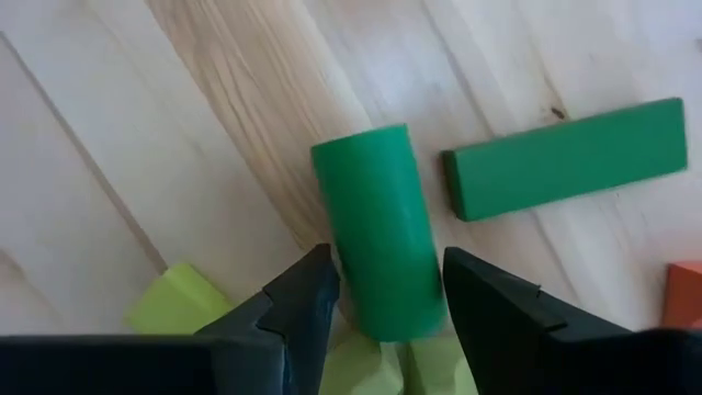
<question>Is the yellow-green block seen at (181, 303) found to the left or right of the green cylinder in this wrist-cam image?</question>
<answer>left</answer>
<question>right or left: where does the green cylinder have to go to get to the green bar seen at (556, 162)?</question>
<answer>right</answer>
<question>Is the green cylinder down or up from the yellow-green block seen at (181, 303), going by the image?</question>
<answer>up</answer>
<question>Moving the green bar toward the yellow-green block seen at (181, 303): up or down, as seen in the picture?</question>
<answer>down</answer>
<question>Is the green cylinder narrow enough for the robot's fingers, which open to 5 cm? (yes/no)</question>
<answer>yes</answer>
